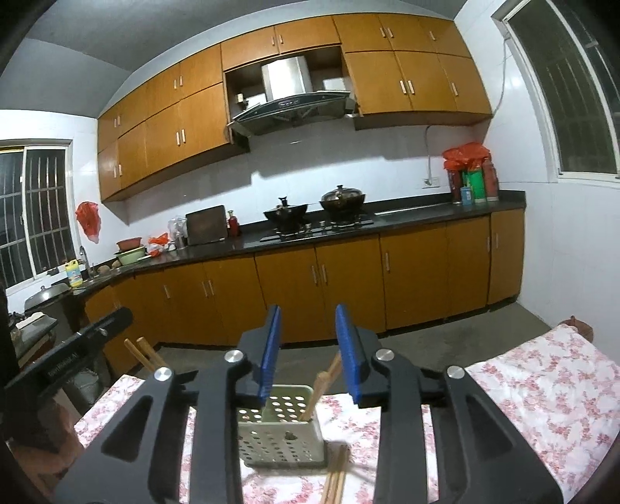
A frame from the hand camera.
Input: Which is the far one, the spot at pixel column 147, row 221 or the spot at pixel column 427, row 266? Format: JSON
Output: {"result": "spot at pixel column 147, row 221"}
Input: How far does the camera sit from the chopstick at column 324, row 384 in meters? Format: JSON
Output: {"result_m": 0.15}
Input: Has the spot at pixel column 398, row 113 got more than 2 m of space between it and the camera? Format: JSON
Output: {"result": false}
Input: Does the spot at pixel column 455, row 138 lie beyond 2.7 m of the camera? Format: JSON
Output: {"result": false}
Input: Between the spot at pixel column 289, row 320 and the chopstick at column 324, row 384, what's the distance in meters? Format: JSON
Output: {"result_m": 1.43}
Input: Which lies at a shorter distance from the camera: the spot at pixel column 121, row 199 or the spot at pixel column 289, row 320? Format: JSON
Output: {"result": "spot at pixel column 289, row 320"}
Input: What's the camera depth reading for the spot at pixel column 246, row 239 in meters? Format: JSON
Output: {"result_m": 1.72}
